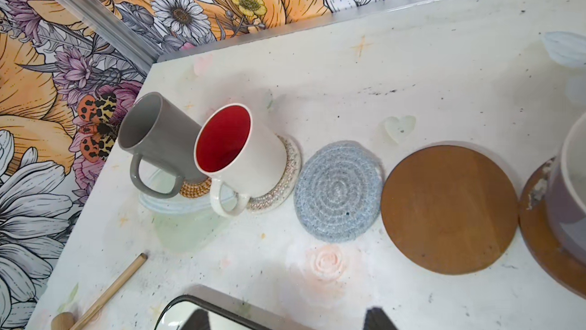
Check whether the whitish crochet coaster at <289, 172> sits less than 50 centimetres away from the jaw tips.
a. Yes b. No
a.
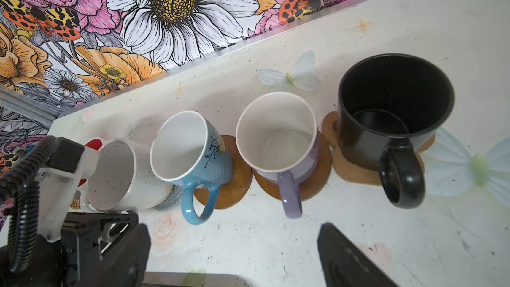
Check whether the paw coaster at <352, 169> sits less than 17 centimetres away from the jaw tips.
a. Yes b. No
b.
